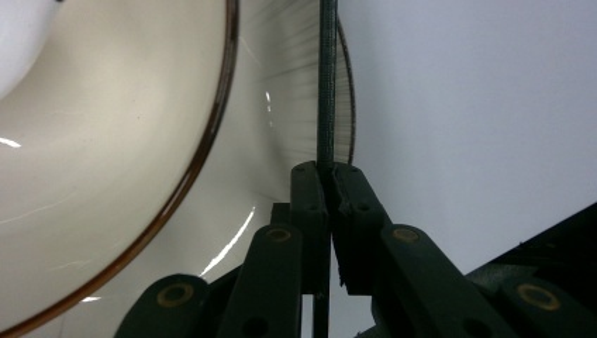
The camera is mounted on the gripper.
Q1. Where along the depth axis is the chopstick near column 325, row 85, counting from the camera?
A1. 3 inches

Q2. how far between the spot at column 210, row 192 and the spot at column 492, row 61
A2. 6 inches

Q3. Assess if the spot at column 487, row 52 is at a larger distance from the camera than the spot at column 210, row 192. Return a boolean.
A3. true

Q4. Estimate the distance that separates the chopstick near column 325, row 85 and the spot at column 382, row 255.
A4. 2 inches

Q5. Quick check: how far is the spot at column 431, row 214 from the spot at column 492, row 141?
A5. 2 inches

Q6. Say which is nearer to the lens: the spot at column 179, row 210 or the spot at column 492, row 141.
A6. the spot at column 179, row 210

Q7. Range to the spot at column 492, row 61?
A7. 6 inches

